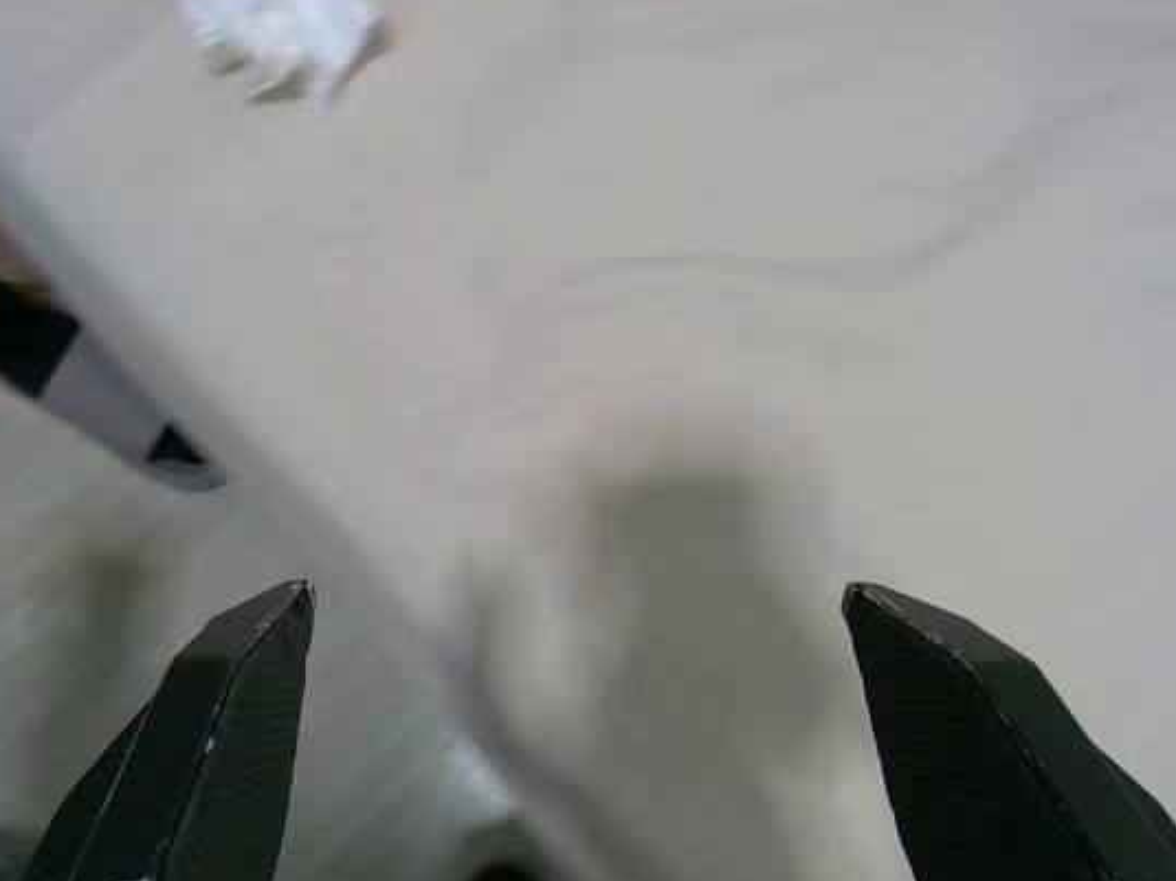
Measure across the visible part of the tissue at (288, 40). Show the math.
Physical span ≈ 6.5 cm
Edge pixels: (194, 40), (381, 40)
Apparent span = 381 - 194 = 187 px
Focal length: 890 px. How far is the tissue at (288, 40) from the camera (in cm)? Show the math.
Depth = focal length * physical span / apparent span = 890 * 6.5 / 187 = 30.9 cm
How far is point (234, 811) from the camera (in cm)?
7.9
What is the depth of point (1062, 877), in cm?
6.9
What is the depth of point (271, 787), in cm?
9.0
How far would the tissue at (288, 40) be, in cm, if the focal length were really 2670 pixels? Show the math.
Depth = focal length * physical span / apparent span = 2670 * 6.5 / 187 = 92.8 cm
